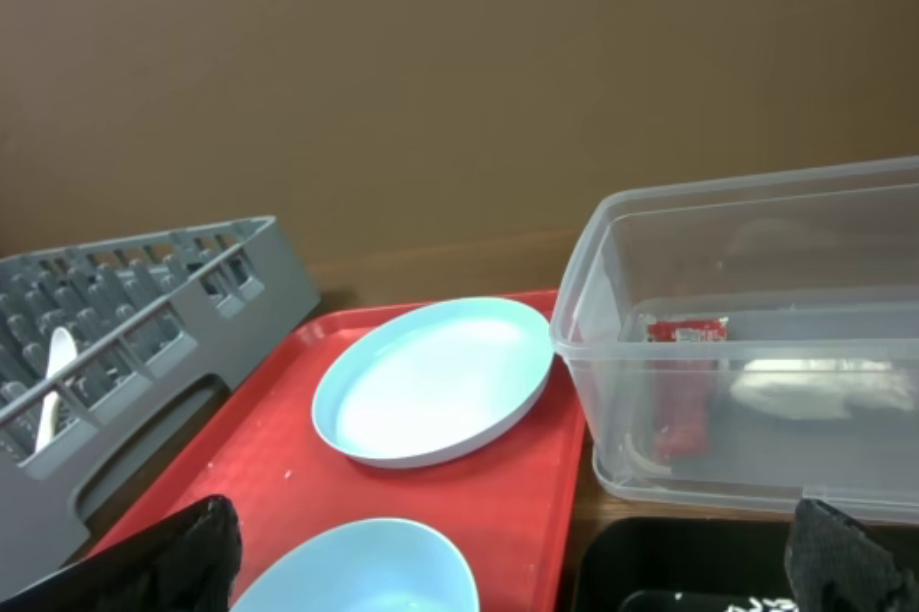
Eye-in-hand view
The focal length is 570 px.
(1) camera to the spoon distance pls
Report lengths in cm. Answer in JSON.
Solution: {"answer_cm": 37.7}
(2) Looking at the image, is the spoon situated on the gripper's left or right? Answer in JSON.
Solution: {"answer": "left"}
